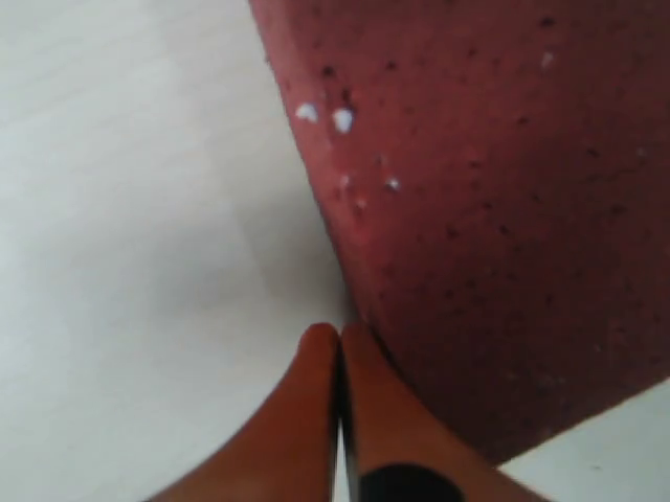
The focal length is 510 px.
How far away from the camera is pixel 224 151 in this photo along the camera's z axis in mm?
121

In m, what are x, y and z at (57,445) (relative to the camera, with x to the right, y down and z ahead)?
(-0.070, 0.055, 0.132)

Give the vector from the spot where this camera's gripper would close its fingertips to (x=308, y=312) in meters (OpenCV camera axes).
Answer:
(-0.008, -0.009, 0.018)

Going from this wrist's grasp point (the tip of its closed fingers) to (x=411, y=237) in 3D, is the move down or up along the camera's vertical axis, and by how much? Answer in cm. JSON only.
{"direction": "up", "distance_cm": 3.0}

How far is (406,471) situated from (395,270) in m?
0.039

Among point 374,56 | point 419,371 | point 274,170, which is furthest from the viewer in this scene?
point 274,170

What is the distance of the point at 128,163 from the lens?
118 millimetres

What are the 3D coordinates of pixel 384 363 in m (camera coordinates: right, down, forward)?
(0.010, 0.025, 0.096)

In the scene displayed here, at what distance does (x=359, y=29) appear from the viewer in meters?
0.081

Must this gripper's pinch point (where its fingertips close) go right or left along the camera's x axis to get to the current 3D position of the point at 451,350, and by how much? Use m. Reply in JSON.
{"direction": "right", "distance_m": 0.022}

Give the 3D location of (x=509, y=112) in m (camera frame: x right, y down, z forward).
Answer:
(0.030, -0.020, 0.090)

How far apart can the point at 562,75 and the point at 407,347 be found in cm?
5.7

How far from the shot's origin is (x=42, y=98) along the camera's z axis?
111mm

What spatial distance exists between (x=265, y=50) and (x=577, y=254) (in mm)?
77

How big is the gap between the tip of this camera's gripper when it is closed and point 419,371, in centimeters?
2.2

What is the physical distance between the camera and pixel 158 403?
0.135 m

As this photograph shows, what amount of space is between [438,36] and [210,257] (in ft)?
0.247

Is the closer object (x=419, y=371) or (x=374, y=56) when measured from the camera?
(x=374, y=56)

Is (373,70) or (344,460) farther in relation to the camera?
(344,460)

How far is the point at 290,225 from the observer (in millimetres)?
130

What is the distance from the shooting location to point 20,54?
4.23 inches

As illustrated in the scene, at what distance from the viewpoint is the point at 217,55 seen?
11.5 cm

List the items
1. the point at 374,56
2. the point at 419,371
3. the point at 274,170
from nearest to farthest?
the point at 374,56
the point at 419,371
the point at 274,170

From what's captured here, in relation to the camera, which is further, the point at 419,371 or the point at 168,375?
the point at 168,375

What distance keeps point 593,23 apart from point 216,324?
4.13 inches

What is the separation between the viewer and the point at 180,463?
0.463ft

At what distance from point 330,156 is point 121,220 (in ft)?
0.196
